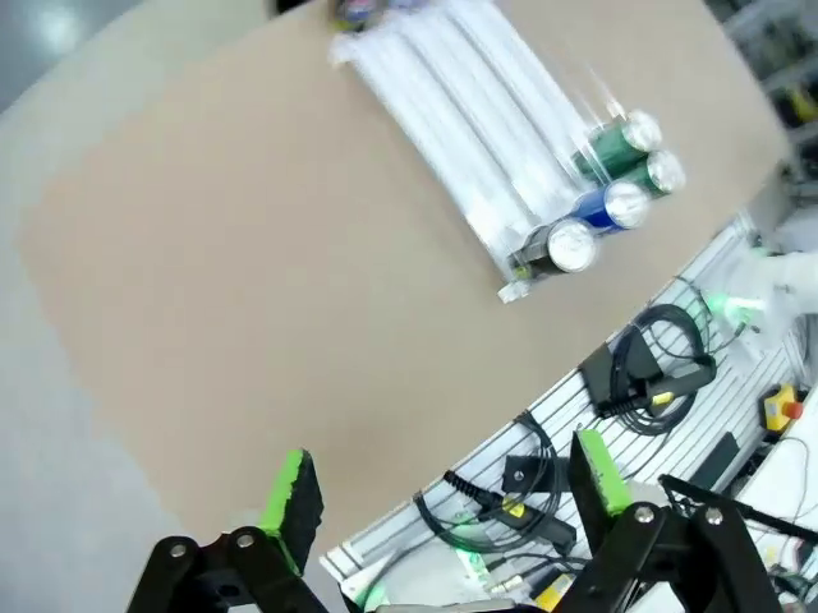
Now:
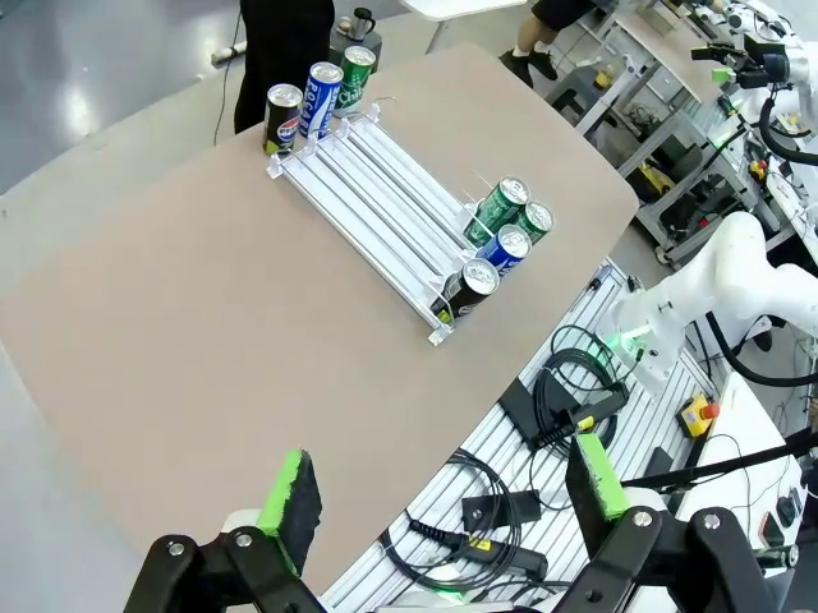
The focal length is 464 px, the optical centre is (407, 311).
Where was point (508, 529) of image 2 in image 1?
[546, 496]
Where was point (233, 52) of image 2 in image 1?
out of view
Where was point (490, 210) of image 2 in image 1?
[607, 144]
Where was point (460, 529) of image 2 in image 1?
[497, 487]
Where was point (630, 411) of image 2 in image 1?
[713, 387]
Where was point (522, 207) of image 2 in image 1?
[644, 155]
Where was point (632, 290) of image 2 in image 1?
[751, 247]
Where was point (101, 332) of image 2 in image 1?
[122, 257]
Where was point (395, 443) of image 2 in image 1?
[437, 412]
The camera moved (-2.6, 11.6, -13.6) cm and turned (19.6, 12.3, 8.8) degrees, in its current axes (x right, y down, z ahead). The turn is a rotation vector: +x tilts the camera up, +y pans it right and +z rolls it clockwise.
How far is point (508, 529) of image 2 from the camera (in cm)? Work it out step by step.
Match in image 1: (546, 496)
Lens distortion: too large to triangulate
Depth ≈ 72.5 cm
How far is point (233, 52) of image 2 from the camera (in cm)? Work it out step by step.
Match in image 1: out of view, so can't triangulate
Depth ≈ 195.1 cm
